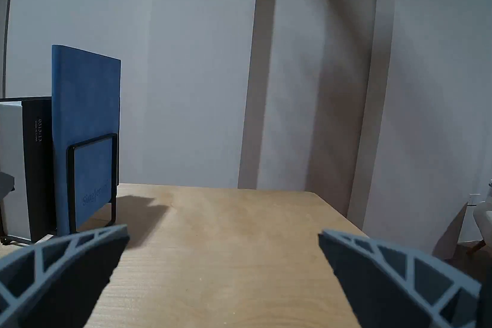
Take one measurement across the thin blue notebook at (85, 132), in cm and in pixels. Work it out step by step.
Physical size ≈ 20.9 cm
Endpoints: (85, 221), (86, 51)
Size in pixels = √((86 − 85)² + (221 − 51)²) = 170 px
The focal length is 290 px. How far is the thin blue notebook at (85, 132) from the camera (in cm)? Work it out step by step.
Depth = focal length × physical size / size in pixels = 290 × 20.9 / 170 = 35.7 cm
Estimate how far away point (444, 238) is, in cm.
178.1
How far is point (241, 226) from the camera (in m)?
0.475
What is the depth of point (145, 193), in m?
0.582
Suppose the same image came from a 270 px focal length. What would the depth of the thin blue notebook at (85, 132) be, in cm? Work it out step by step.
Depth = focal length × physical size / size in pixels = 270 × 20.9 / 170 = 33.2 cm
